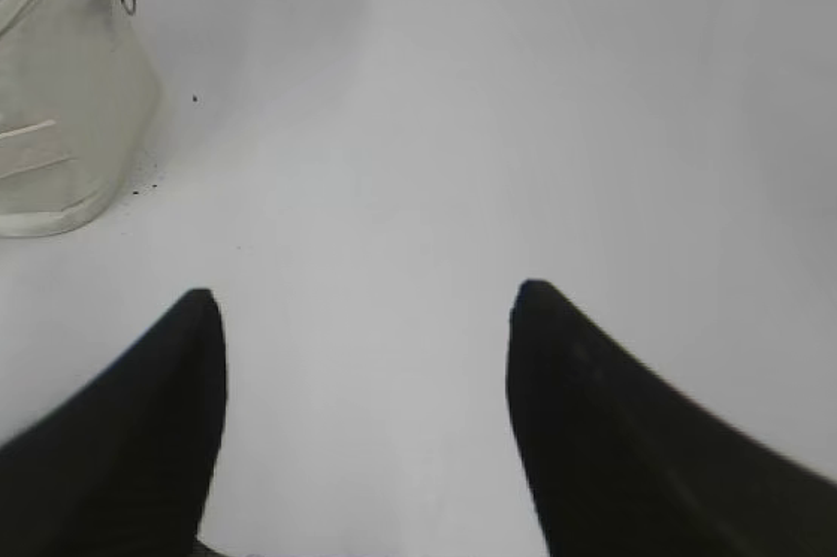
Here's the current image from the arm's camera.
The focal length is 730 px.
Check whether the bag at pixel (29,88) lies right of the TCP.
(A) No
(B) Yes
A

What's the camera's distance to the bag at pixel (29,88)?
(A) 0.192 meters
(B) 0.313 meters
B

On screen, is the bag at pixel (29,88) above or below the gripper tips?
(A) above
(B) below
A

